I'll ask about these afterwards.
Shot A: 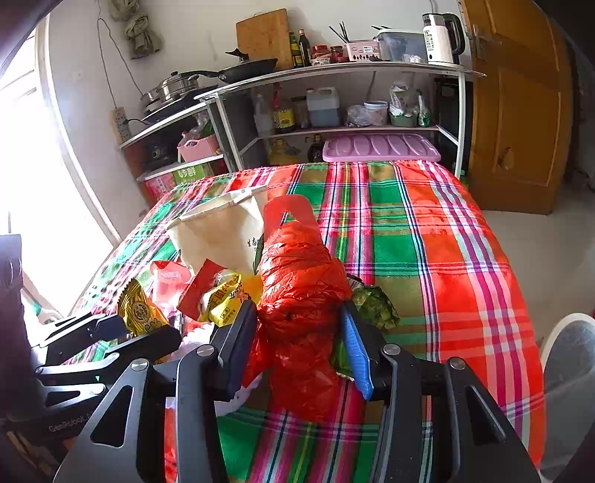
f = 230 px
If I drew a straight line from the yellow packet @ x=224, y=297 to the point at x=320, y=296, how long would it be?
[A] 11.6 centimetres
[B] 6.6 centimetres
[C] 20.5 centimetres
B
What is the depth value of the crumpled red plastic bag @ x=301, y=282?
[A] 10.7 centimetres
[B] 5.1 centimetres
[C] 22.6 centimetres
A
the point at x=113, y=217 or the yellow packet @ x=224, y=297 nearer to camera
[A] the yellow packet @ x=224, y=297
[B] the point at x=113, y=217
A
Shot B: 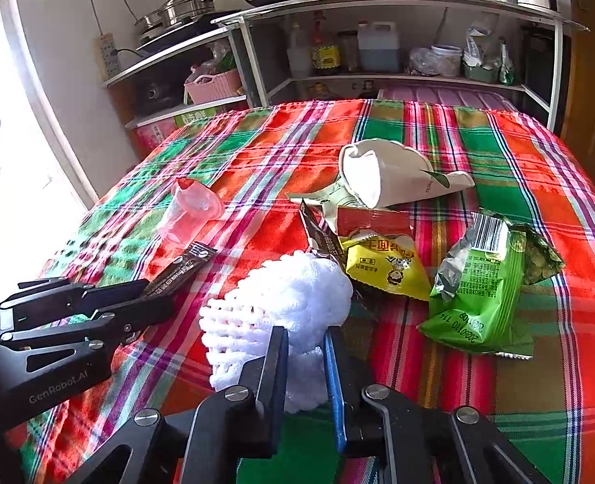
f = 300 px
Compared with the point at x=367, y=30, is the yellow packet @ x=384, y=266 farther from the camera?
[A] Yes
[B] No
B
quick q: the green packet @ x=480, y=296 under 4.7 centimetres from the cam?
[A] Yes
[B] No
B
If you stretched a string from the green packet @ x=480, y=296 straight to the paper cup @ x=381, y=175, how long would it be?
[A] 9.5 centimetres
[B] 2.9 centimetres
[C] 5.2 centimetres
A
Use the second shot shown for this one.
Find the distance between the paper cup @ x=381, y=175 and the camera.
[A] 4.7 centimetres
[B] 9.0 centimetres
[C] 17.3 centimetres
C
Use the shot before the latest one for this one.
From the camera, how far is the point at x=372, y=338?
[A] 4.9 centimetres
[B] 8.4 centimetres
B
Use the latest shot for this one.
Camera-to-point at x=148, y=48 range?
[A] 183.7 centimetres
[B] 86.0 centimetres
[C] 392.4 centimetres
B
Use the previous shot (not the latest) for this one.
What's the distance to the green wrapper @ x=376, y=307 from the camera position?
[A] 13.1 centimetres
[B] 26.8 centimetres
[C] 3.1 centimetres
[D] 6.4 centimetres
A
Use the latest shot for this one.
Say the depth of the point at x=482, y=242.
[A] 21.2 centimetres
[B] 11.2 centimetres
B
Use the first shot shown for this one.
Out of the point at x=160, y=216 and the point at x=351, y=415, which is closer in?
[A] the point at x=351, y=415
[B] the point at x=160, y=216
A
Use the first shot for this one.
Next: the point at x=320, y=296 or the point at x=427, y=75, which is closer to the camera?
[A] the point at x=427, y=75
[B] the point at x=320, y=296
B
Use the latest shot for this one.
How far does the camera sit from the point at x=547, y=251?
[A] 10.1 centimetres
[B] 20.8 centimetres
A
